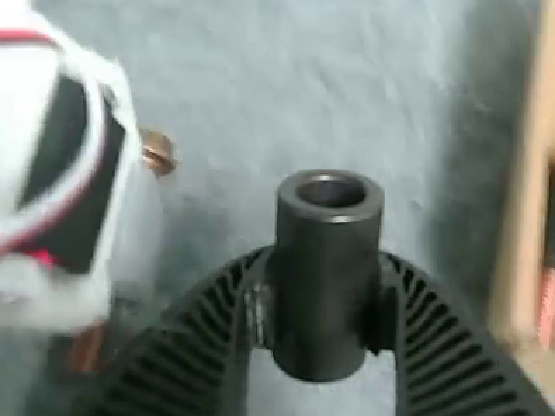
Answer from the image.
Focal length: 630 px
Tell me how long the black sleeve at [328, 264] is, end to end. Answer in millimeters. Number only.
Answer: 39
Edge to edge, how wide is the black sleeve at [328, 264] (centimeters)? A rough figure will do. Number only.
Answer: 2
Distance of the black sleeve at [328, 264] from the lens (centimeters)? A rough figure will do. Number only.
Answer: 11
